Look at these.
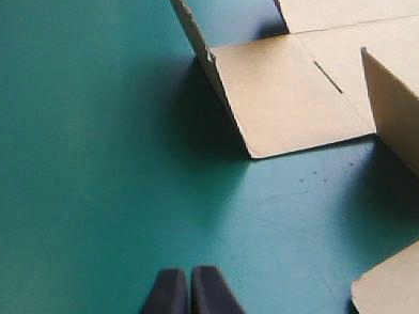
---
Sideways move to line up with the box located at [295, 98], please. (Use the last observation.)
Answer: right by 0.100 m
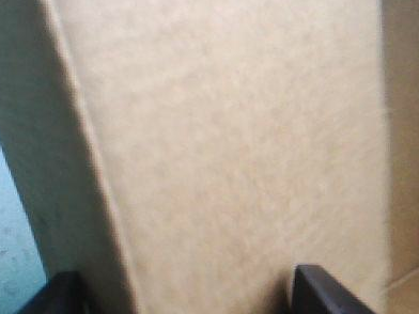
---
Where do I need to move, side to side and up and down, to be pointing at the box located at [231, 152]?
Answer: right by 0.008 m, up by 0.038 m
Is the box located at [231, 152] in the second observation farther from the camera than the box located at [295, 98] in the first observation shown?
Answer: no
